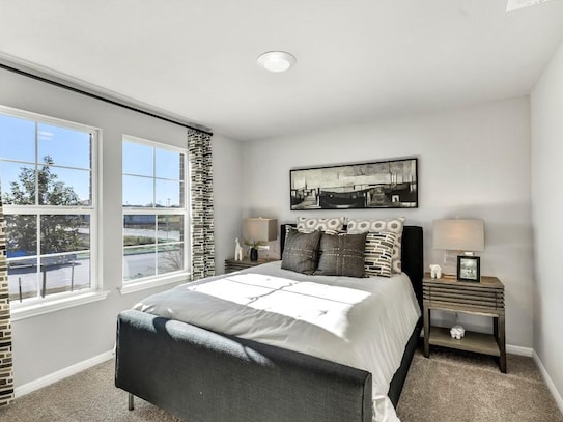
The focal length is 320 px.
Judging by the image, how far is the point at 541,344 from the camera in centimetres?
269

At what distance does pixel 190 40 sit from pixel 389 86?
67.1 inches

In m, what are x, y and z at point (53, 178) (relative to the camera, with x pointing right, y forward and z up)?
(-1.92, 2.69, 0.27)

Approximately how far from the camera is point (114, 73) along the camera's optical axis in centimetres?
254

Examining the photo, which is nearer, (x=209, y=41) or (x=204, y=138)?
(x=209, y=41)

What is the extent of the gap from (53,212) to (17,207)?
249 mm

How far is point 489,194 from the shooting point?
3.19 meters

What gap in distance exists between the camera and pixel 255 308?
2013mm

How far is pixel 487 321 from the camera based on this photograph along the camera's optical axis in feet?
10.3

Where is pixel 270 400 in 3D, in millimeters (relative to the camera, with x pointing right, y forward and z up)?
(-57, 1587, -950)

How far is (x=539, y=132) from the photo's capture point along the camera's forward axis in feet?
9.00

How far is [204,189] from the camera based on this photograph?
399cm

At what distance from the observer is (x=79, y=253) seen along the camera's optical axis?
112 inches

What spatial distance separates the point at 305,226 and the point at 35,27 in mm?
2868

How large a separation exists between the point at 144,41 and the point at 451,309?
3233 mm

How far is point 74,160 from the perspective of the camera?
2.83 m

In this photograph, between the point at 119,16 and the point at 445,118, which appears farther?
the point at 445,118

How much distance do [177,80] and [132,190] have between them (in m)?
1.28

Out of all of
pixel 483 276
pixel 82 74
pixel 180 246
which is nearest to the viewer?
pixel 82 74

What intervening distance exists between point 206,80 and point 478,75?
87.5 inches

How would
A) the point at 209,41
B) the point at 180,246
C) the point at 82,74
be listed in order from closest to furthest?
the point at 209,41 → the point at 82,74 → the point at 180,246

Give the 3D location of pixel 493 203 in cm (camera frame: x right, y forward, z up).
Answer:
(209, 317, 7)

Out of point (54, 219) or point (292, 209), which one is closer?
point (54, 219)
